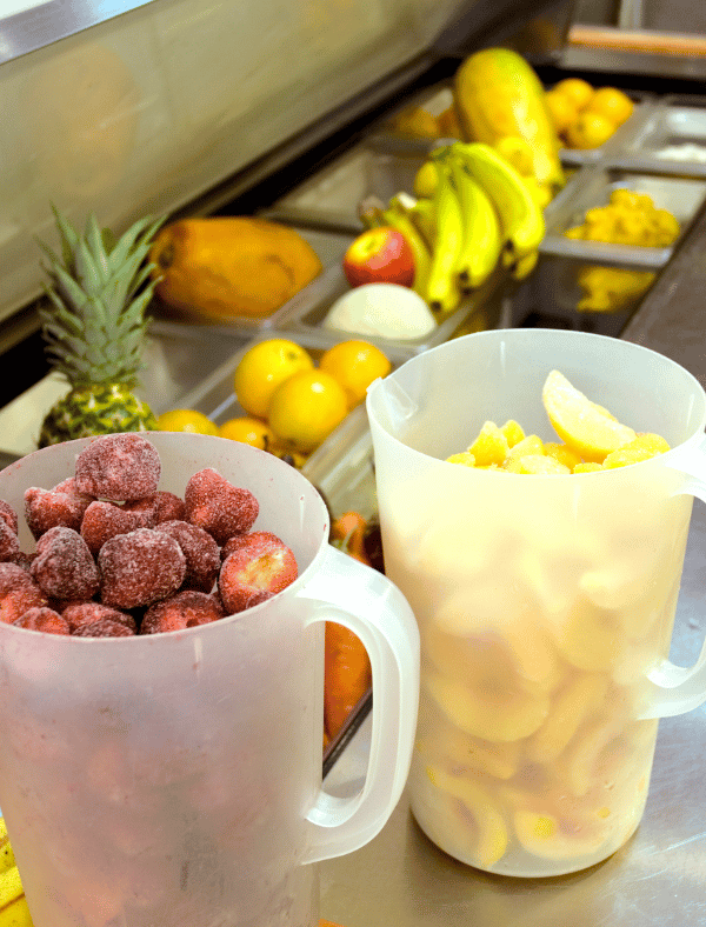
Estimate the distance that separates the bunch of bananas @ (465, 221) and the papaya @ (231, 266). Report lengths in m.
0.29 meters.
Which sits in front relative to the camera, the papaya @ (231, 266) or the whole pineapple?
The whole pineapple.
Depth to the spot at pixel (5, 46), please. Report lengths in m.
1.16 meters.
